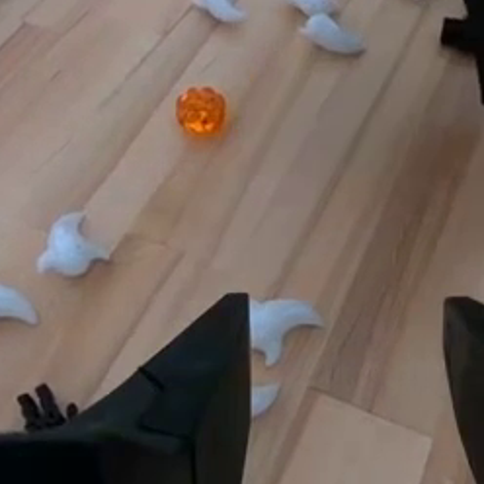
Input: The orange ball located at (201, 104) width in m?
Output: 0.022 m.
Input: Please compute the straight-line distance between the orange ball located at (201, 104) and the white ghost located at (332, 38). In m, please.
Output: 0.079 m.
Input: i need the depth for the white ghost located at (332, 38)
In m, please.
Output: 0.317 m.
